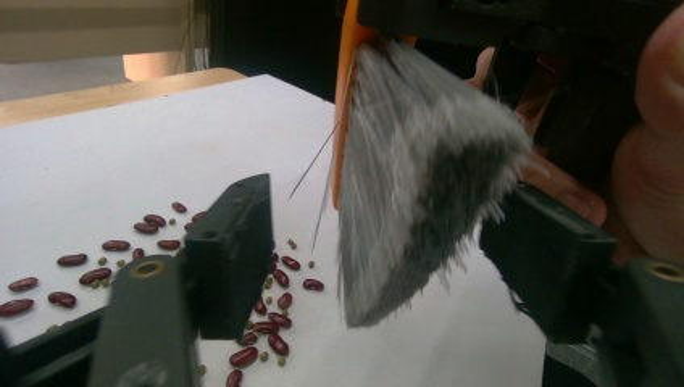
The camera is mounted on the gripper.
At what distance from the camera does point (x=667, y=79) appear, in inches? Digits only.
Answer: 3.2
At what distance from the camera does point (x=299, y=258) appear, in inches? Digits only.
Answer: 10.9
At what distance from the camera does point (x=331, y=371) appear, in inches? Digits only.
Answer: 8.2
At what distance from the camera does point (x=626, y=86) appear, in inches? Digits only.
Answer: 4.4
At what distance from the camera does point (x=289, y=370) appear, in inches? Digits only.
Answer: 8.0
